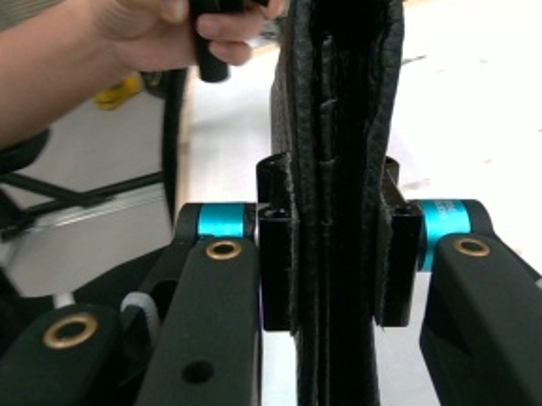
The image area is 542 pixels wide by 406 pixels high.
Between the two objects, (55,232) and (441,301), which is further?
(55,232)

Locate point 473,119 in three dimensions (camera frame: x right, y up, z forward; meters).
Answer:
(0.151, 0.063, 0.298)

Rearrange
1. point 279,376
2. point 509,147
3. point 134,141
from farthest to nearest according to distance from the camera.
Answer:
point 134,141 > point 509,147 > point 279,376

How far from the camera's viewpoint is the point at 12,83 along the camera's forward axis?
0.32 meters

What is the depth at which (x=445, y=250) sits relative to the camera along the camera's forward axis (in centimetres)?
7.6

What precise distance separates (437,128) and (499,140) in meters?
0.04

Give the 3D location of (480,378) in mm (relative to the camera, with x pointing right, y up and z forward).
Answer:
(32, -27, 59)

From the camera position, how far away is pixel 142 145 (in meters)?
2.20

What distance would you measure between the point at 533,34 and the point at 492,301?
1.343ft

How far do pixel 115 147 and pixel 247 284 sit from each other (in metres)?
2.38

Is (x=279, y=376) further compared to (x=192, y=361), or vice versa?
(x=279, y=376)

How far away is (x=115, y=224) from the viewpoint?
1.75 metres

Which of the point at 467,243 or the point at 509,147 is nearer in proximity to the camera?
the point at 467,243

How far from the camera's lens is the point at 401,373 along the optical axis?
6.82 inches

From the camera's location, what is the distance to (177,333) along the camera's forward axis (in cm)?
5.8

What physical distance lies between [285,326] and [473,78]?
1.081 ft

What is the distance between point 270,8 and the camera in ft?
0.92

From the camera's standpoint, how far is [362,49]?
8.4 cm

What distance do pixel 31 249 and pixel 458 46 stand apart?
6.148ft

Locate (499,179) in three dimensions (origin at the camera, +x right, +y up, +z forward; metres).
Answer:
(0.141, 0.015, 0.244)

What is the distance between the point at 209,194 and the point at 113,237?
150.2 centimetres

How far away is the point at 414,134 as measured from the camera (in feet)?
1.00

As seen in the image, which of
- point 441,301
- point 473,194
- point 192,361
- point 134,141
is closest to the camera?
point 192,361
